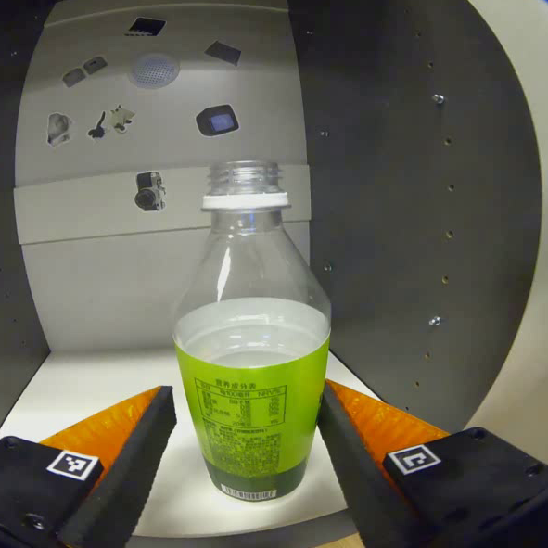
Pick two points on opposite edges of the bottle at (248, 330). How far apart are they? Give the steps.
Actual size ≈ 5.6 cm
Opposite edges: (173, 325), (329, 336)
Size in pixels = √((329 - 173)² + (336 - 325)²) = 156 px
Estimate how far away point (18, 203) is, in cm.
27.0
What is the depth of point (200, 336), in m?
0.10
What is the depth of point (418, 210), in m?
0.17
